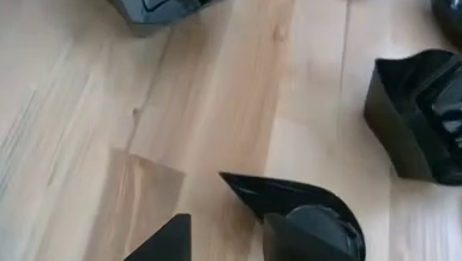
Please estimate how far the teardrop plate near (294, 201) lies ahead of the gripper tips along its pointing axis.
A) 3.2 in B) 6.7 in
A
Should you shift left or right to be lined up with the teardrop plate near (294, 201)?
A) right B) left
A
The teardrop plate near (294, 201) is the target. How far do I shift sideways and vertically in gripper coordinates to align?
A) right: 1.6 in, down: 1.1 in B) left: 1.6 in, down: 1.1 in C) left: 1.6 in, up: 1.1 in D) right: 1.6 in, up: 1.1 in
A
